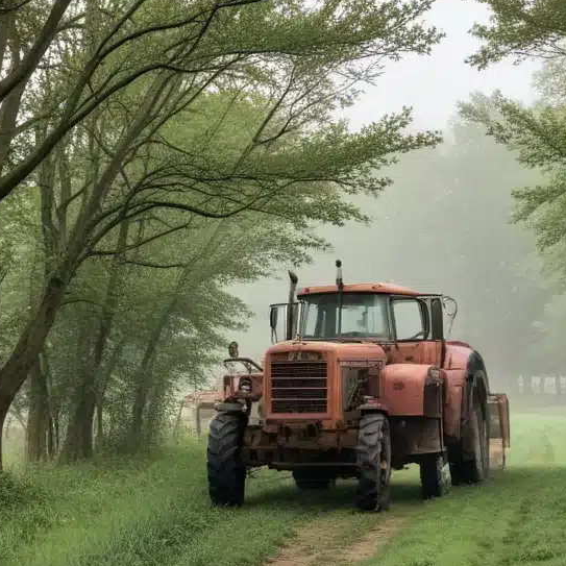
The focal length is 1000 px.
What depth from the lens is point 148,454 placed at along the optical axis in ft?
67.1

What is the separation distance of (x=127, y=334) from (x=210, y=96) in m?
5.14

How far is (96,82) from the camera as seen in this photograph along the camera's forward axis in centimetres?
1528

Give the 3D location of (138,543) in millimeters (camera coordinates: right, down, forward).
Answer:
(-1360, 2444, 9288)

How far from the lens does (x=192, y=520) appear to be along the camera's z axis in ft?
36.1

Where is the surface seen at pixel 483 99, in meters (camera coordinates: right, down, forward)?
(8.96, -8.17, 45.00)

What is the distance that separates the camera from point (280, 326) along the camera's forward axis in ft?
48.4

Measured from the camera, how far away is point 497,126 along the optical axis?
14.8m

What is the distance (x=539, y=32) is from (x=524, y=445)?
15331 mm

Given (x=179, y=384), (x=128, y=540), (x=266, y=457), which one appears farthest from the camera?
(x=179, y=384)

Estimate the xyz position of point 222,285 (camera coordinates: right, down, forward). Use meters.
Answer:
(-1.39, 0.06, 23.19)

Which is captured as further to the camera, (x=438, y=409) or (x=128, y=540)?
(x=438, y=409)

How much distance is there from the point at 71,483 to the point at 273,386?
401 centimetres

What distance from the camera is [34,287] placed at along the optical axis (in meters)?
19.4

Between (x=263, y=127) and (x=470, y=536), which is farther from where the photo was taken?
(x=263, y=127)

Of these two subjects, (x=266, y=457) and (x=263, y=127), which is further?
(x=263, y=127)

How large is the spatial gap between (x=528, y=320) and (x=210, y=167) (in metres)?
53.1

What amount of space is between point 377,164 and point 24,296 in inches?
382

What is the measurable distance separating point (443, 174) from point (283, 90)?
60.7 meters

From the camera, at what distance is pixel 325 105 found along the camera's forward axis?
18102 millimetres

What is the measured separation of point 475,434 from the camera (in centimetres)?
1578

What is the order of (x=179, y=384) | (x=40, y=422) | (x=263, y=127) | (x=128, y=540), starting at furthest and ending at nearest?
(x=179, y=384), (x=40, y=422), (x=263, y=127), (x=128, y=540)

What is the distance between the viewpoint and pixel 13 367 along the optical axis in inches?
546
